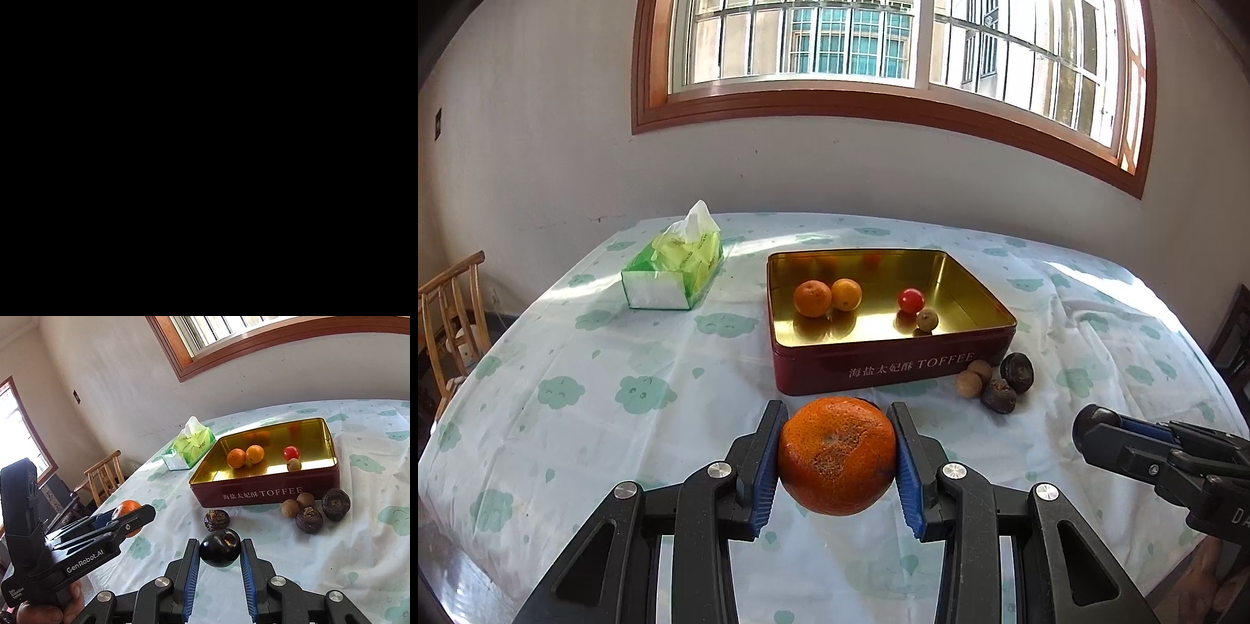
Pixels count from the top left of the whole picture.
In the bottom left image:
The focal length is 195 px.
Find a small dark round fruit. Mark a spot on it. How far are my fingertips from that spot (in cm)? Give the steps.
Where the fingertips would meet: pixel (221, 549), depth ≈ 12.9 cm
Small dark round fruit: pixel (220, 547), depth ≈ 11.1 cm
Ahead = object depth − fingertip depth = 11.1 − 12.9 = -1.8 cm
Right of the fingertips ≈ -0.1 cm
Down from the fingertips ≈ -0.6 cm
Total distance = √(ahead² + right² + down²) = √((-1.8)² + (-0.1)² + (-0.6)²) = 1.9 cm
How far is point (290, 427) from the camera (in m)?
0.362
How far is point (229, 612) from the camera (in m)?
0.180
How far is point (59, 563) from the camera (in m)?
0.094
